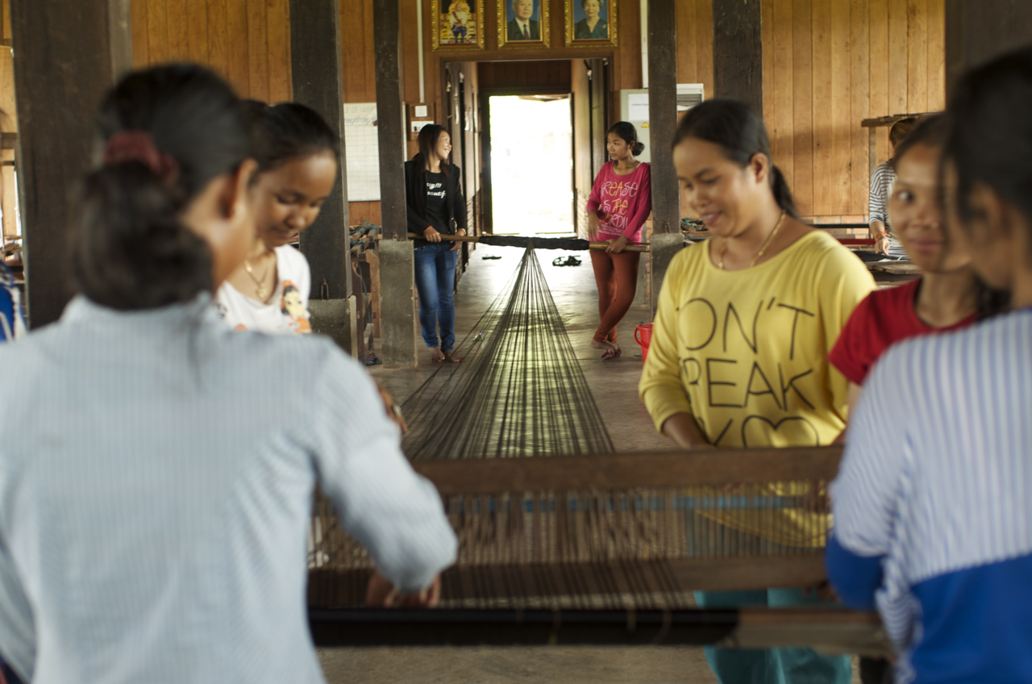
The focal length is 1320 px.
Q: What's the range from the camera to the gold necklace located at (761, 249)? Round it. Reply in plain English.
A: 1.9 metres, roughly.
Q: farther from camera: pixel (29, 40) than pixel (924, 565)? True or false?
A: true
Q: Length of the straight line joining the red hair tie located at (140, 154) and the gold necklace located at (761, 249)? Round it. Reply in plain English.
A: Around 0.9 metres.
Q: Estimate how far from the lens the red hair tie is. Round it. Reply in plain English.
A: I'd say 1.4 metres.
Q: Any idea how far pixel (29, 40) is from pixel (924, 565)? Round it. Reply in plain English.
A: Around 1.5 metres.
Q: which of pixel (914, 415) and pixel (525, 527) does the camera see from farther away
Reply in plain English.
A: I think pixel (525, 527).
Q: How distant is pixel (914, 415) from pixel (525, 527)? Round it. Reply in plain English.
A: I'd say 0.6 metres.
